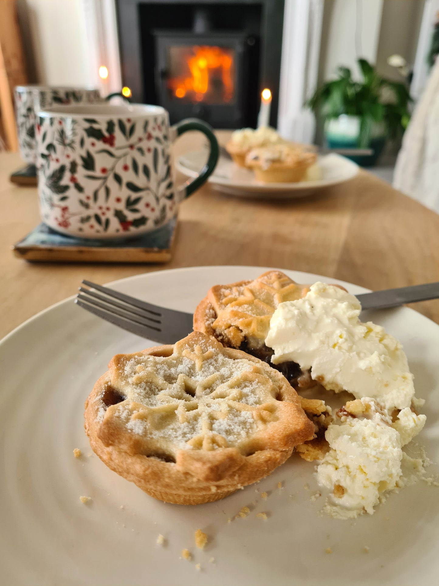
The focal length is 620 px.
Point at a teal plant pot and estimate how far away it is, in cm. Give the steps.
Pixel: (349, 139)
Edge pixels: (325, 124), (381, 152)
Span in the image = √((381 - 325)² + (152 - 124)²) = 63 px
Actual span ≈ 13.4 cm
Depth = focal length · actual span / span in the image = 620 · 13.4 / 63 = 131.9 cm
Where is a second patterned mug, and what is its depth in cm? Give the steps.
Pixel: (111, 168)
Edge pixels: (39, 174), (216, 160)
Span in the image = √((216 - 39)² + (174 - 160)²) = 178 px
Actual span ≈ 10.8 cm
Depth = focal length · actual span / span in the image = 620 · 10.8 / 178 = 37.6 cm
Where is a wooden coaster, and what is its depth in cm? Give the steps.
Pixel: (96, 248)
Edge pixels: (12, 248), (171, 246)
Span in the image = √((171 - 12)² + (248 - 246)²) = 159 px
Actual span ≈ 10.1 cm
Depth = focal length · actual span / span in the image = 620 · 10.1 / 159 = 39.4 cm
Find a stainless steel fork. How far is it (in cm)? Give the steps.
Pixel: (135, 313)
Edge pixels: (77, 295), (188, 332)
Span in the image = √((188 - 77)² + (332 - 295)²) = 117 px
Actual span ≈ 6.1 cm
Depth = focal length · actual span / span in the image = 620 · 6.1 / 117 = 32.3 cm
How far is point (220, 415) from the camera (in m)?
0.26
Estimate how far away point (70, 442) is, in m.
0.27
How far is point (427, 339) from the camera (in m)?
0.32
